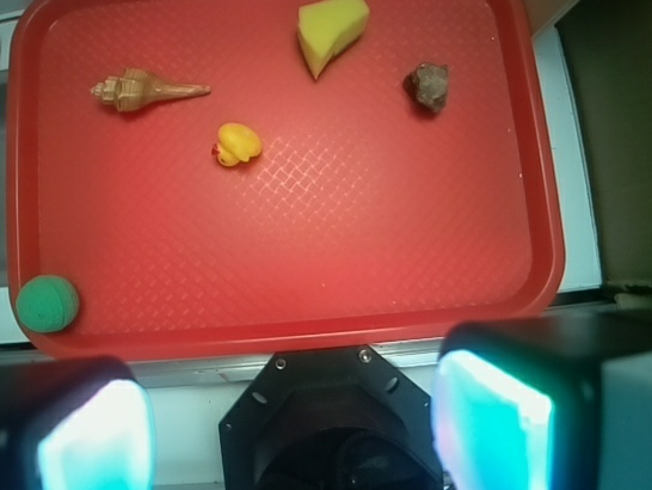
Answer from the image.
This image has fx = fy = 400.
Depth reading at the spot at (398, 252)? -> Approximately 0.306 meters.
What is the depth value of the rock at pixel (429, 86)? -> Looks like 0.291 meters.
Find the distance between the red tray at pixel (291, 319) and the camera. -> It's 0.296 meters away.
